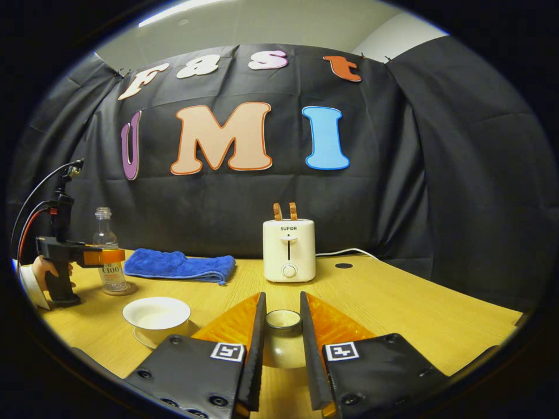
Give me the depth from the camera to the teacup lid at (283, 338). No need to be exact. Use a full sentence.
The teacup lid at (283, 338) sits 95mm from the camera.
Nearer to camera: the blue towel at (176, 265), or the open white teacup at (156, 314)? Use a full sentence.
Comparing the blue towel at (176, 265) with the open white teacup at (156, 314), the nearer to the camera is the open white teacup.
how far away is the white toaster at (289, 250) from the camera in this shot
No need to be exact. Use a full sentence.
In this image, the depth of the white toaster at (289, 250) is roughly 438mm.
